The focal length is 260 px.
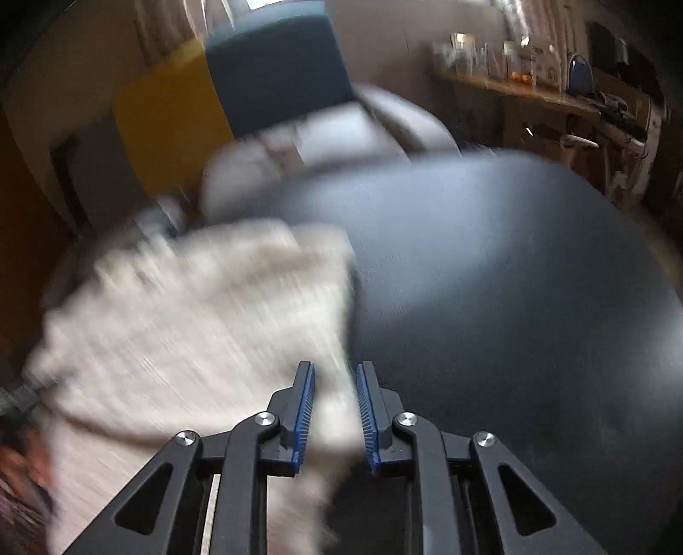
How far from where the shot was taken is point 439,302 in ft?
0.616

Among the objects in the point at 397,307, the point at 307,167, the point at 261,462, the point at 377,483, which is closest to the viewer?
the point at 261,462

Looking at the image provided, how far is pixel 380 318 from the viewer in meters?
0.191

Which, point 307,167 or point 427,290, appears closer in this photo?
point 427,290

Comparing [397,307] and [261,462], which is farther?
[397,307]

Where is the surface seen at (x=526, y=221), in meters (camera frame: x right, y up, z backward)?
(0.207, 0.084, -0.222)

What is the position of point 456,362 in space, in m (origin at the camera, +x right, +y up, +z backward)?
(0.079, -0.042, -0.155)

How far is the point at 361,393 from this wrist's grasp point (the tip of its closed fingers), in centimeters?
2.9

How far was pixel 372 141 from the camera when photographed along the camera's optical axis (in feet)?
1.886

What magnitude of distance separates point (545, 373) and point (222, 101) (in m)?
0.910

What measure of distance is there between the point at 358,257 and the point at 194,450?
0.204 m

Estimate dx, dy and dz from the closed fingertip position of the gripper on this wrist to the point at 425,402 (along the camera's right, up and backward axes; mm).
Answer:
(53, -26, -15)

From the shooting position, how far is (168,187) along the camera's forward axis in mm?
716

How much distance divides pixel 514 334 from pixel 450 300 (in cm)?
5.6

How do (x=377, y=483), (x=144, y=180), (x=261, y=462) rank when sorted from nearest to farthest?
(x=261, y=462)
(x=377, y=483)
(x=144, y=180)

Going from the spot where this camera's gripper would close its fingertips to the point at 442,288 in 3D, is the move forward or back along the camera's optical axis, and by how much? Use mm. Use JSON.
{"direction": "forward", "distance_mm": 65}

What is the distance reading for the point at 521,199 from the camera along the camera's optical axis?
247 millimetres

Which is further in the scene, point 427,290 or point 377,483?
point 427,290

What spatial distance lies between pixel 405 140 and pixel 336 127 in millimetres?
253

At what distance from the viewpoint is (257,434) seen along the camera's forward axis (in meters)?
0.071

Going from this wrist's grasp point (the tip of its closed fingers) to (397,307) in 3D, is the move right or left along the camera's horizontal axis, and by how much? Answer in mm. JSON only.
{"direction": "right", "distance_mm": 46}

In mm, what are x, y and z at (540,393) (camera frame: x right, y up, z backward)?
(133, -61, -124)

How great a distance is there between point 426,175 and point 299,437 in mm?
350

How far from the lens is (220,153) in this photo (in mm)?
672

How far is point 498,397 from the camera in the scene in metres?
0.133

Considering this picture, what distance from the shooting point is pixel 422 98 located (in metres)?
0.790

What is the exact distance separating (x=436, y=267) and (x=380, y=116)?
59.0 cm
